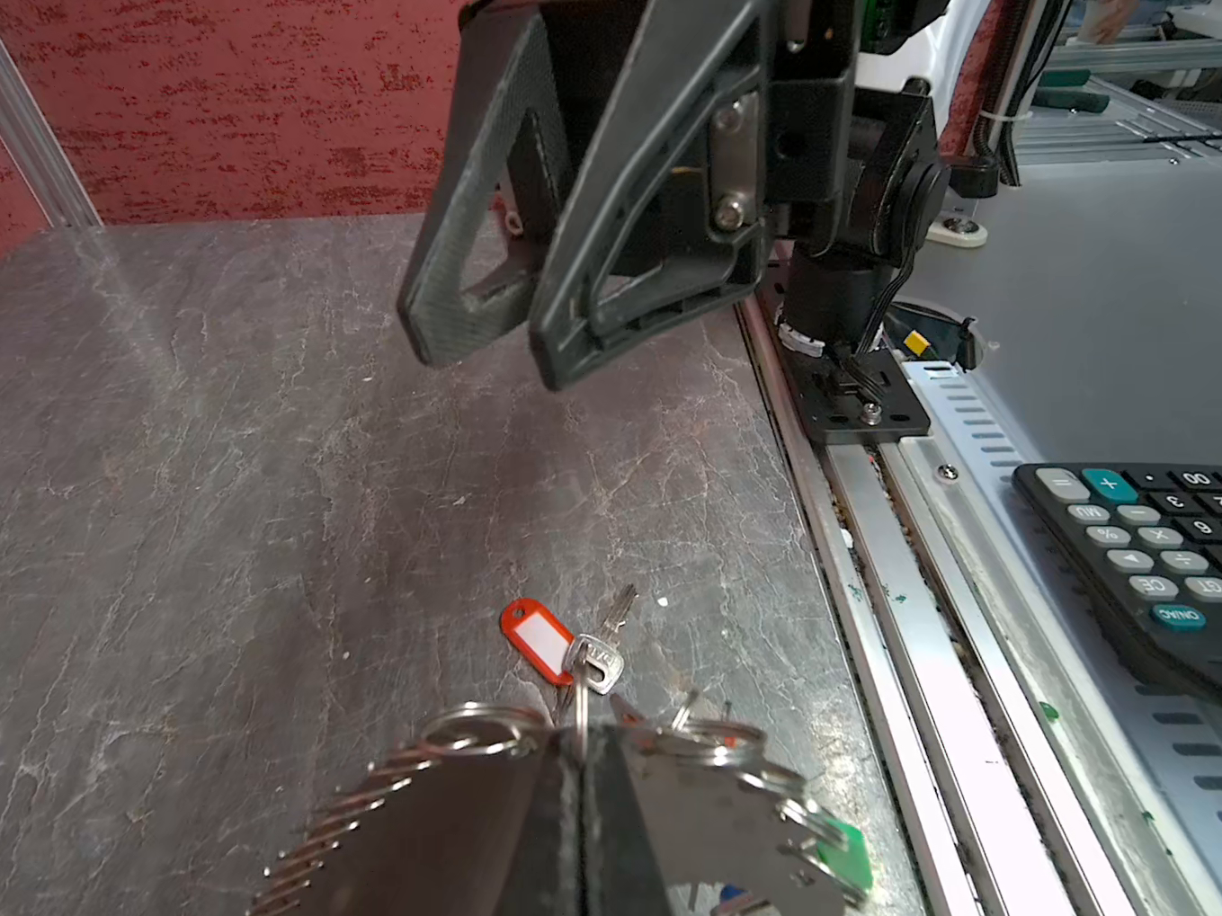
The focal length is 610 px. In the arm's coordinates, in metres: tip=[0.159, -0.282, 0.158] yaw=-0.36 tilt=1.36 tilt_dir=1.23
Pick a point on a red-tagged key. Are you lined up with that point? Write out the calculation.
Red-tagged key: pixel (530, 625)
Where the gripper would land if it went straight down: below the picture
Offset right in the picture: about -0.031 m
Offset up in the picture: about 0.120 m
Picture right, in the arm's axes = (cos(yaw), sin(yaw)) = (cos(-0.36), sin(-0.36)) = (0.936, -0.352)
Picture up, in the arm's axes = (-sin(yaw), cos(yaw)) = (0.352, 0.936)
Move = offset right * picture right + offset up * picture up = -0.031 * (0.936, -0.352) + 0.120 * (0.352, 0.936) = (0.013, 0.123) m
Target = tip + move = (0.159, -0.282) + (0.013, 0.123) = (0.172, -0.159) m
Distance to move = sqrt(0.013^2 + 0.123^2) = 0.124 m
Lined up (within 0.02 m)? 0.124 >= 0.02, so no
